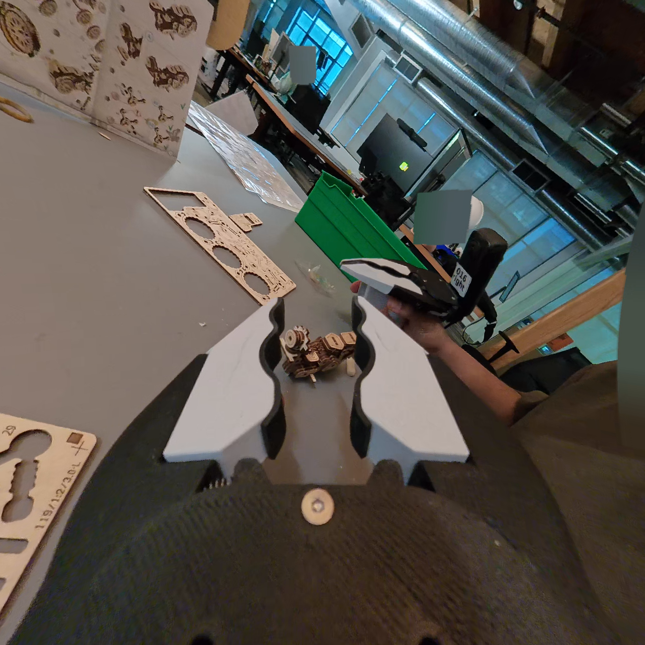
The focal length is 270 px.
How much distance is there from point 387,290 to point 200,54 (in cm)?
34.4

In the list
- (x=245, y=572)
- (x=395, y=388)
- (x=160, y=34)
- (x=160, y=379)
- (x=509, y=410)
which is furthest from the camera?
(x=509, y=410)

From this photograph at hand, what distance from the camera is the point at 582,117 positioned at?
3.337 m

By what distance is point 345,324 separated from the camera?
38.8 centimetres

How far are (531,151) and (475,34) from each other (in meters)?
1.841

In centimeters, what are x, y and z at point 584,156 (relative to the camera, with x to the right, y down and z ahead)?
(343.0, -217.8, 354.9)

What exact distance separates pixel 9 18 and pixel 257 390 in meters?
0.349

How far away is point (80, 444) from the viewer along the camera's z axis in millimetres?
117

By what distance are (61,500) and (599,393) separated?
412 millimetres

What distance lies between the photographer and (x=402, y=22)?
4726 millimetres

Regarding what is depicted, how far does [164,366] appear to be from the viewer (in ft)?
0.551

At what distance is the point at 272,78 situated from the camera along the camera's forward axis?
3688 mm

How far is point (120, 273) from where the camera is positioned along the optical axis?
0.616 feet

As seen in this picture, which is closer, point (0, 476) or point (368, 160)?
point (0, 476)

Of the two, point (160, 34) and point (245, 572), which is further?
point (160, 34)

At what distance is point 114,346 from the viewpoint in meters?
0.155

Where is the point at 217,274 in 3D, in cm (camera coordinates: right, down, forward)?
(-10.1, -4.7, 26.1)

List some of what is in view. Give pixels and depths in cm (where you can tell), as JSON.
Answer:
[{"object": "grey table", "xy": [104, 314], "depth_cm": 16.3}, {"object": "part-built wooden model", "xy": [314, 352]}, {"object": "small plastic bag", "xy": [314, 275], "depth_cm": 41.5}, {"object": "green bin", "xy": [349, 226], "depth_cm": 49.0}]
